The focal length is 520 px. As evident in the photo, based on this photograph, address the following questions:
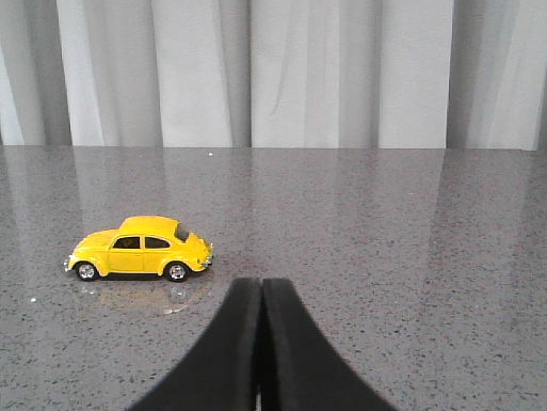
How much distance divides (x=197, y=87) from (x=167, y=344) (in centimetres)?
47.5

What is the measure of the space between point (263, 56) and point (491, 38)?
0.296 m

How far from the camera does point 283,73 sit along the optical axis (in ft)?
2.313

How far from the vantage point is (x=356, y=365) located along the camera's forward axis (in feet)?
1.013

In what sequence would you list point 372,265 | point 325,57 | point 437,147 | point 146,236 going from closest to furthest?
1. point 146,236
2. point 372,265
3. point 325,57
4. point 437,147

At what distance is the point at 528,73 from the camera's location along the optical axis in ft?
2.295

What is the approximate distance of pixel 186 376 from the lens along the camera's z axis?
7.6 centimetres

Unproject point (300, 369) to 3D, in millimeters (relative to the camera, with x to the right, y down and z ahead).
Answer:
(4, 24, 78)

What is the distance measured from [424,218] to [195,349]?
45.9cm

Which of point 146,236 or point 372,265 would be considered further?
point 372,265

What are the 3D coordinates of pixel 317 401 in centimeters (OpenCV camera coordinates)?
(0.6, 2.6, 7.0)

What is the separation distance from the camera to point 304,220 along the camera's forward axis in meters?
0.507

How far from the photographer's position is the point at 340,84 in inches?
28.12

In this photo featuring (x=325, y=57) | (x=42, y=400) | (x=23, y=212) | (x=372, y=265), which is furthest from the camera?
(x=325, y=57)

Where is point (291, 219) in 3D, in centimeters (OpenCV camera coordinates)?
(1.8, 1.3, 50.9)

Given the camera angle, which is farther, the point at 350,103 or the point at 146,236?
the point at 350,103

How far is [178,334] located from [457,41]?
571 millimetres

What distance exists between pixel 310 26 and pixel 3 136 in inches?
18.62

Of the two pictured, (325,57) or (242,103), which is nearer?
(325,57)

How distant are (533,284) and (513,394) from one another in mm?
134

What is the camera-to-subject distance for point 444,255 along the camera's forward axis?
0.440m

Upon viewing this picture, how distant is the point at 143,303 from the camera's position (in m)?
0.369

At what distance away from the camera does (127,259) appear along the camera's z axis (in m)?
0.392
